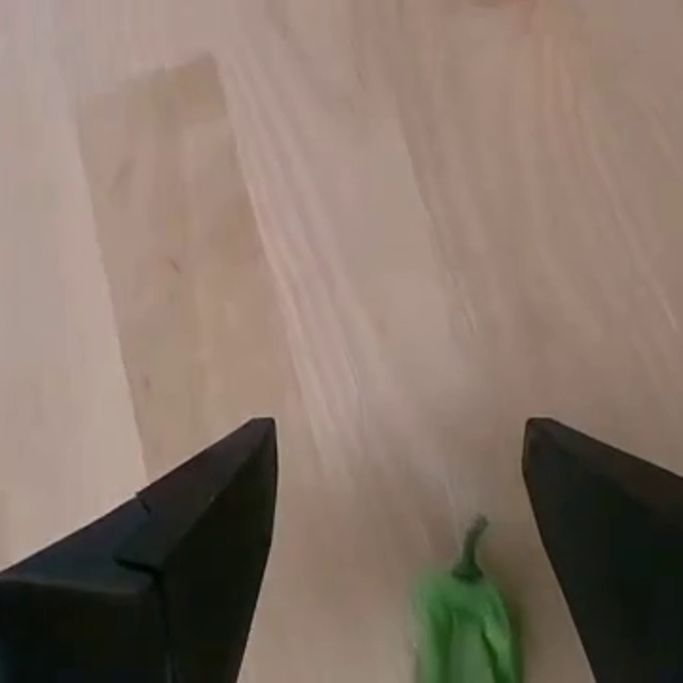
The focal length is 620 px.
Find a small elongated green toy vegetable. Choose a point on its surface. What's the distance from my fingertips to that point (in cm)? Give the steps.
Where the fingertips would meet: pixel (409, 455), depth ≈ 11.0 cm
Small elongated green toy vegetable: pixel (467, 653), depth ≈ 13.7 cm
Ahead = object depth - fingertip depth = 13.7 - 11.0 = 2.7 cm
Right of the fingertips ≈ 1.6 cm
Down from the fingertips ≈ 4.9 cm
Straight-line distance = √(ahead² + right² + down²) = √(2.7² + 1.6² + 4.9²) = 5.8 cm
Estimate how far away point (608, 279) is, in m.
0.150
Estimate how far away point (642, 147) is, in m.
0.154
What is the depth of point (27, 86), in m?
0.197
